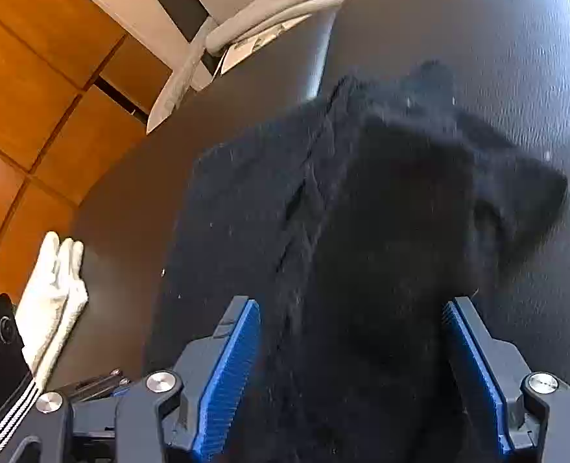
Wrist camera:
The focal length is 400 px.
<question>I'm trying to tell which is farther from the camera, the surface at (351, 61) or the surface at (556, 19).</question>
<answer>The surface at (351, 61), by depth.</answer>
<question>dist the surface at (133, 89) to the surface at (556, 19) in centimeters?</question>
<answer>Straight line: 145.9 centimetres.</answer>
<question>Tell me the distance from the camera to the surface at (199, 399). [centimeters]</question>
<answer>I'd say 7.6 centimetres.</answer>
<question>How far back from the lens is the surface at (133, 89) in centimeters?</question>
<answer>136.1 centimetres, roughly.</answer>
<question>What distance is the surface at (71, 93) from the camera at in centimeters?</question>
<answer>Roughly 118.2 centimetres.</answer>
